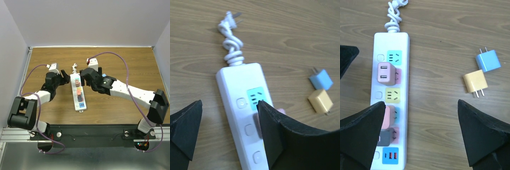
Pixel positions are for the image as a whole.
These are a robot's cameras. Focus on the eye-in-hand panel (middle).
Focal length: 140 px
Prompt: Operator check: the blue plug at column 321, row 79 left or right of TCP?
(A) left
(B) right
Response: (B) right

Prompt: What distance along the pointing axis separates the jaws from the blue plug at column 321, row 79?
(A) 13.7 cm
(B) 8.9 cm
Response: (A) 13.7 cm

